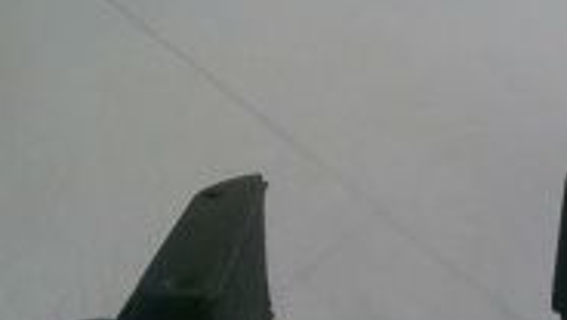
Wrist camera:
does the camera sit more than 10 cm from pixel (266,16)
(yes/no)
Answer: yes
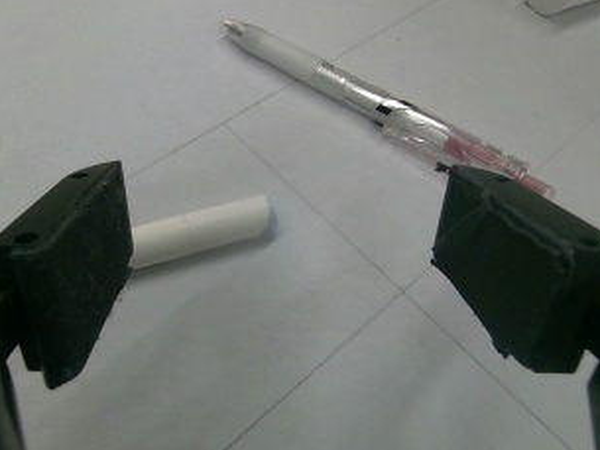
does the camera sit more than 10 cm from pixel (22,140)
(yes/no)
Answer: yes
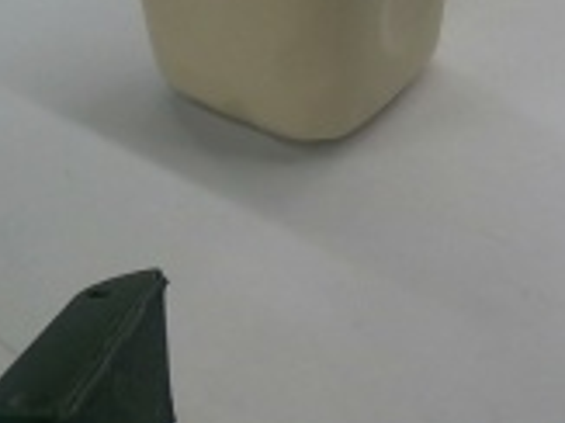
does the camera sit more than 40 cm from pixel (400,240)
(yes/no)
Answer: no
